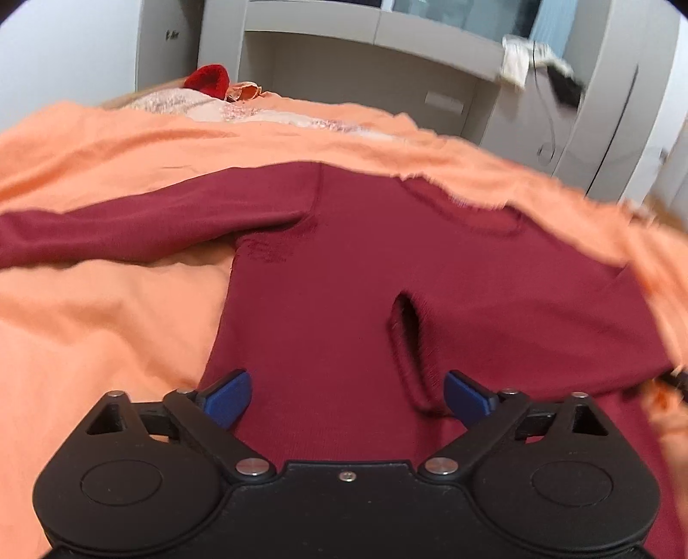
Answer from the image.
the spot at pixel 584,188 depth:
143.8 cm
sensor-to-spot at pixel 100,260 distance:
18.0 cm
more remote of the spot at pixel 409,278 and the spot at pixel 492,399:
The spot at pixel 409,278
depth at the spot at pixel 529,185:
51.4 cm
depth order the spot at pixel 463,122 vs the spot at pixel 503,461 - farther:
The spot at pixel 463,122
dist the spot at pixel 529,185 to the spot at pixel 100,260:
64.4 cm
